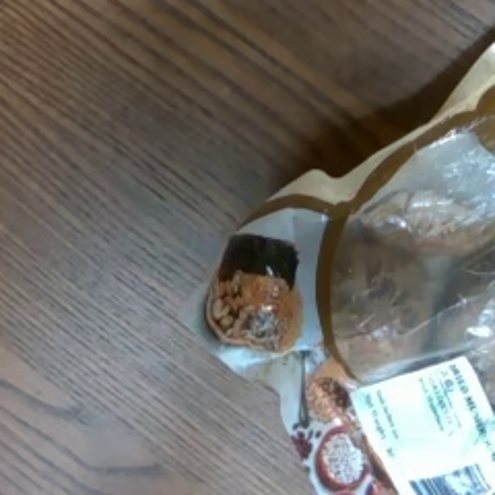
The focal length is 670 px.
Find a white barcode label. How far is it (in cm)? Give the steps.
Pixel: (438, 440)
Edge pixels: (383, 465), (491, 413)
Size in pixels = sqrt((491 - 383)^2 + (465 - 413)^2) = 120 px
Physical size ≈ 3.8 cm
Depth = focal length * physical size / size in pixels = 670 * 3.8 / 120 = 21.2 cm
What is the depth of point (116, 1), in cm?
23.0
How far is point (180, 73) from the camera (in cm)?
23.1
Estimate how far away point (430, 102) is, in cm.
21.6
